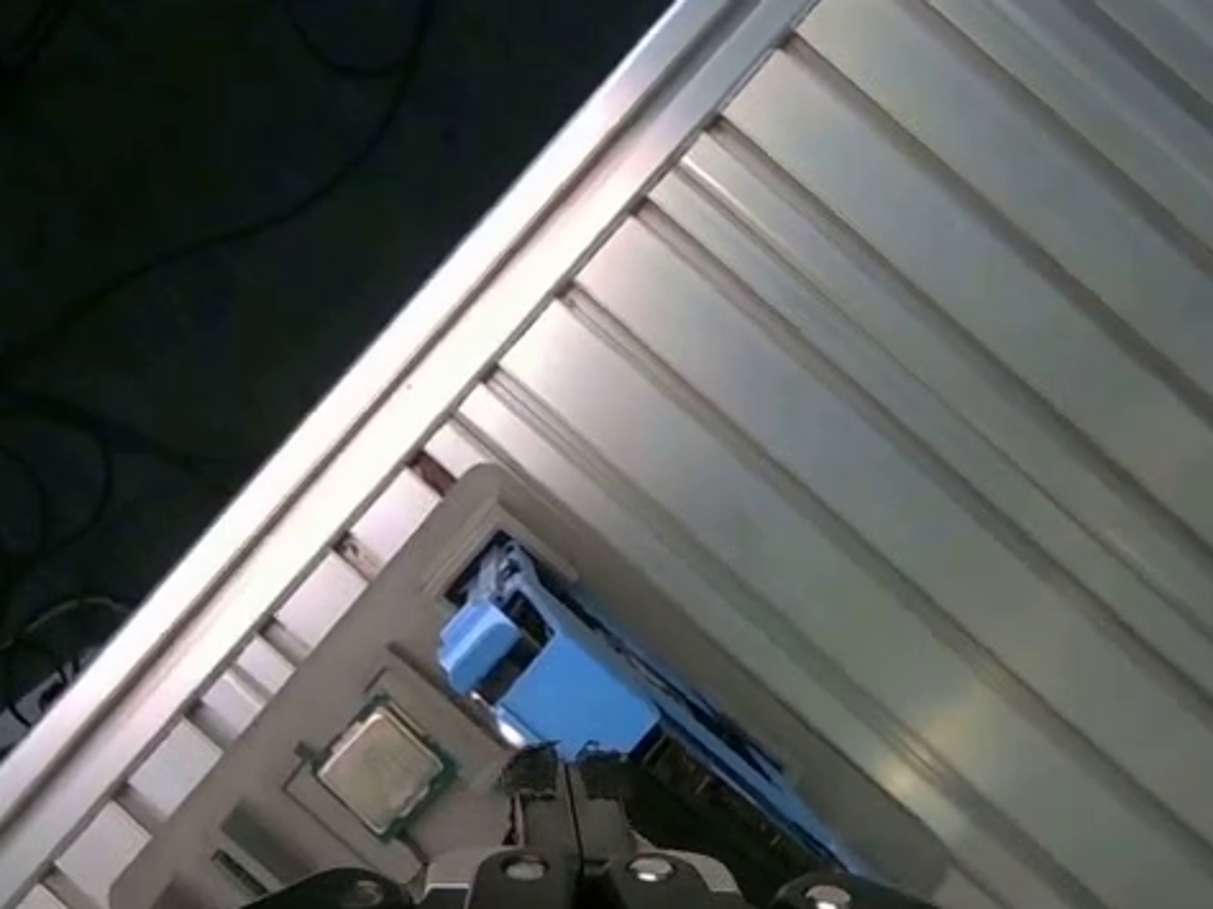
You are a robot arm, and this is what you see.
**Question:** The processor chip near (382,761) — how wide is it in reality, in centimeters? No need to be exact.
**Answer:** 4 cm.

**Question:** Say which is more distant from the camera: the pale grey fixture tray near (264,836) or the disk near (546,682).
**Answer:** The pale grey fixture tray.

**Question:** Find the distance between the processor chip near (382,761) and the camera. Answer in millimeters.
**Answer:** 336 mm.

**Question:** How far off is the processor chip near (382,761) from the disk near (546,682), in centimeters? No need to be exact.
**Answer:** 16 cm.

